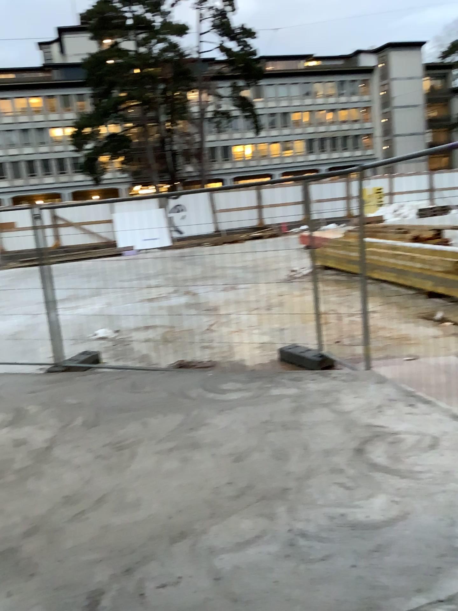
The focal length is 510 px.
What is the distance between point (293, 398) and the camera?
3893 millimetres

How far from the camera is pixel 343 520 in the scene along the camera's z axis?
2.25m

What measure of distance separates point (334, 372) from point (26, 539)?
2.79 m

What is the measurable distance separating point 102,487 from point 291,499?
1.09 metres

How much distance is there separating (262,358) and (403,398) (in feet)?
5.08

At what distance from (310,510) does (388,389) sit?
1.71 meters

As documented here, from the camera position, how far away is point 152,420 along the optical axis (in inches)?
150

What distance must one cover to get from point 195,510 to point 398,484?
1005mm

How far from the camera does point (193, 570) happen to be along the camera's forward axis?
2.05 meters

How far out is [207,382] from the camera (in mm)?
4586

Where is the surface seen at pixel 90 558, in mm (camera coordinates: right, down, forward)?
(-597, 1130, 2203)

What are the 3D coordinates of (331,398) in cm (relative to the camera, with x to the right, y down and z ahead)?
(77, 75, 378)

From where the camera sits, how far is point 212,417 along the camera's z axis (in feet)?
12.2

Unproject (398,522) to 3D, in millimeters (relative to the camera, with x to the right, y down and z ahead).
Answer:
(735, 966, 2184)

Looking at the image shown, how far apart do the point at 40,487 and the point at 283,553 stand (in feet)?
5.29

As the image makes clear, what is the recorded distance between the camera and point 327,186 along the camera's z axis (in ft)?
14.7

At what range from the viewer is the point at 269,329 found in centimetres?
487

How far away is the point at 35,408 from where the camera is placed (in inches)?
174
